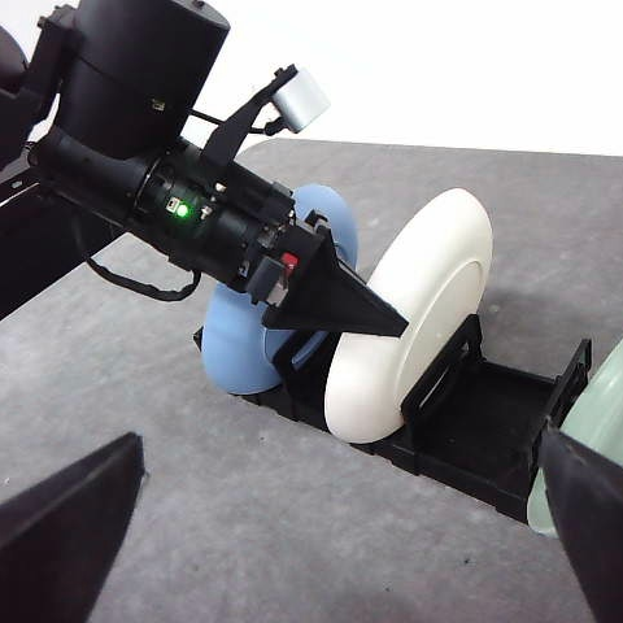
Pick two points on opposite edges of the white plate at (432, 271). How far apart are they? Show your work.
Physical span ≈ 18.2 cm
Edges: (333, 432), (479, 205)
Apparent span = √((479 - 333)² + (432 - 205)²) = 270 px
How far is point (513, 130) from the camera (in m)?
0.781
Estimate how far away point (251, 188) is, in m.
0.324
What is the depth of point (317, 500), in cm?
46.1
